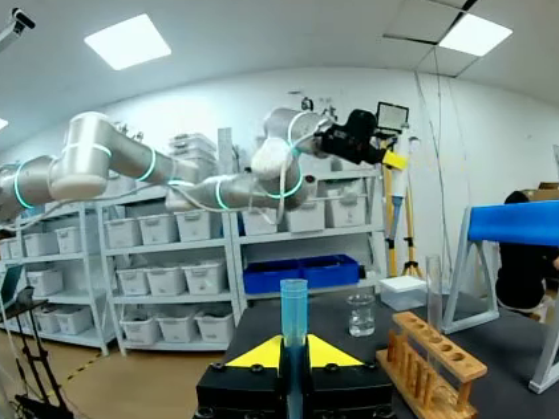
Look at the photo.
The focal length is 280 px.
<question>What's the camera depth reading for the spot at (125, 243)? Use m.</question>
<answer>2.09 metres</answer>
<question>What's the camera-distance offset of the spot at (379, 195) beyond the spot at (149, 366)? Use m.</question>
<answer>0.47 metres</answer>
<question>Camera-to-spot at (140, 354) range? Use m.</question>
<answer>2.04 metres</answer>
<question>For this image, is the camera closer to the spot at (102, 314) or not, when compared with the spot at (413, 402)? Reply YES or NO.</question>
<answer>NO</answer>
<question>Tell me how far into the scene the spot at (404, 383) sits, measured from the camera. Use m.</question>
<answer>0.32 metres</answer>
